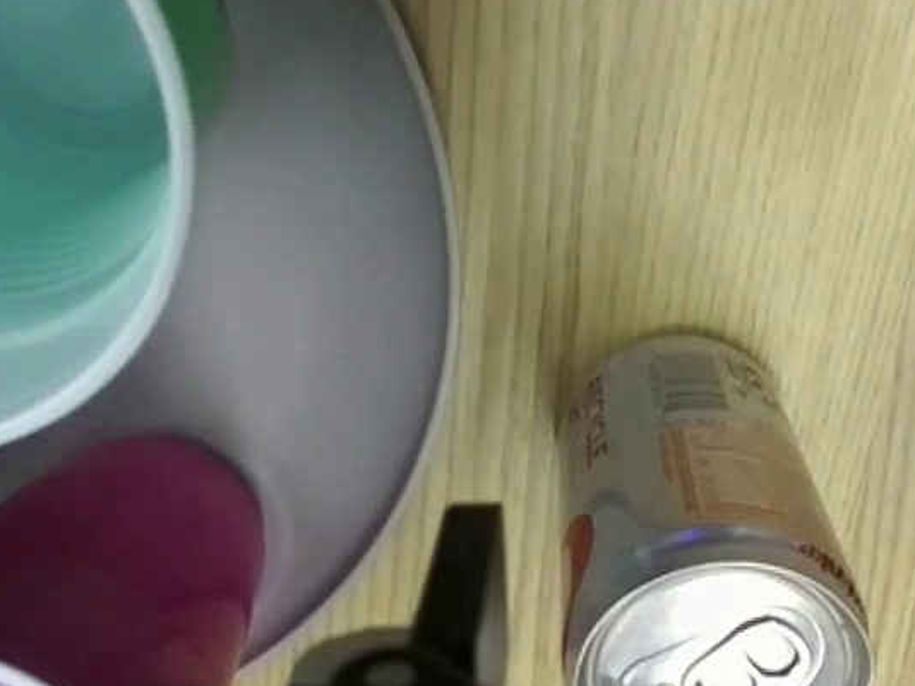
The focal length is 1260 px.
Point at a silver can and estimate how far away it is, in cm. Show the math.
Position in the image: (713, 604)
Opposite edges: (567, 570), (844, 568)
Apparent span = √((844 − 567)² + (570 − 568)²) = 277 px
Real span ≈ 5.0 cm
Distance = focal length × real span / apparent span = 1260 × 5.0 / 277 = 22.7 cm
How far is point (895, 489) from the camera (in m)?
0.325
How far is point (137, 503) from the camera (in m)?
0.270
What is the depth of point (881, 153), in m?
0.288
